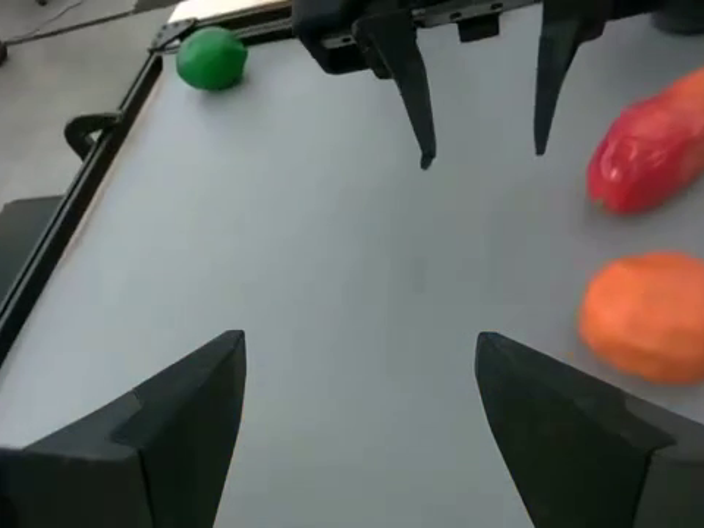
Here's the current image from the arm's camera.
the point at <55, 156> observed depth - 2.464 m.
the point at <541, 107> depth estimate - 0.231 m.
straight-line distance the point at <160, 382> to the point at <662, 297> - 0.248 m.
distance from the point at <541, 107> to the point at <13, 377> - 0.463 m.
